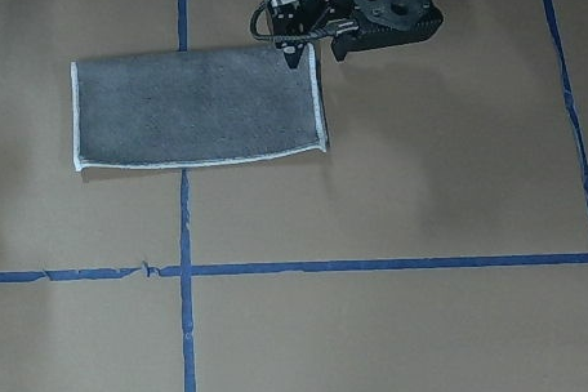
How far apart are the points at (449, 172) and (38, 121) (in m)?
0.413
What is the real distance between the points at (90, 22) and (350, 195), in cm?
32.8
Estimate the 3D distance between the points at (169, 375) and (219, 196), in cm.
17.8
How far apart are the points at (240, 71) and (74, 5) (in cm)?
19.5
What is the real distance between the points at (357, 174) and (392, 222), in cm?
5.8
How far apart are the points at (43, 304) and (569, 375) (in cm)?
48.4
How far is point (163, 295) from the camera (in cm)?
82.1
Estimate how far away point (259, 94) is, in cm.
90.6
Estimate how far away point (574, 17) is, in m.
0.971
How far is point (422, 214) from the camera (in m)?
0.870
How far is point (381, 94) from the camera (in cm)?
92.1
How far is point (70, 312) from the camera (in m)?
0.812
